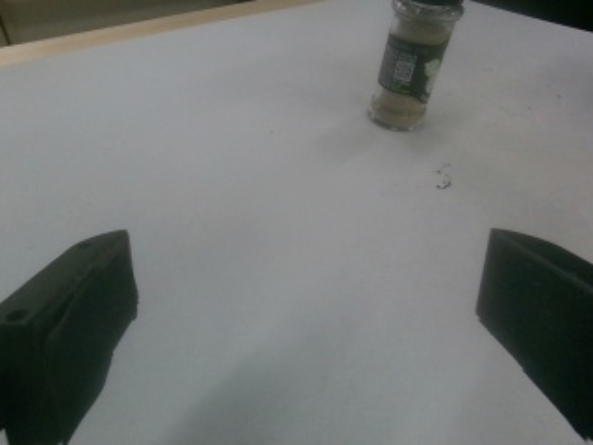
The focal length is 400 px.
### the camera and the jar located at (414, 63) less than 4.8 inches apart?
No.

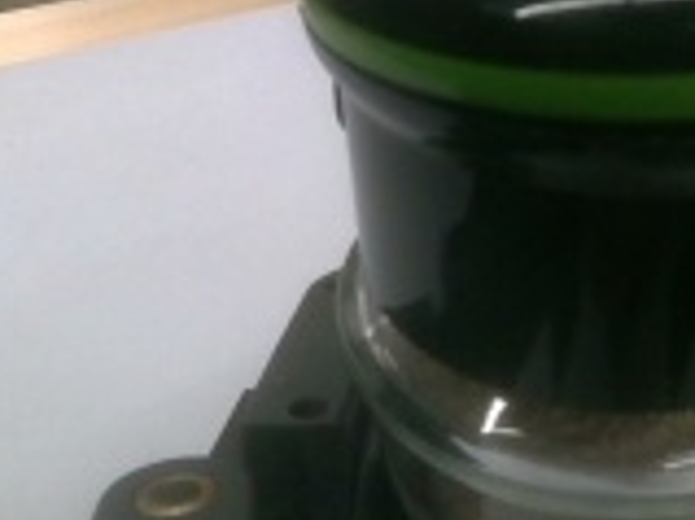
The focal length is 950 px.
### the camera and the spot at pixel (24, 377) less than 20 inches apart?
Yes.

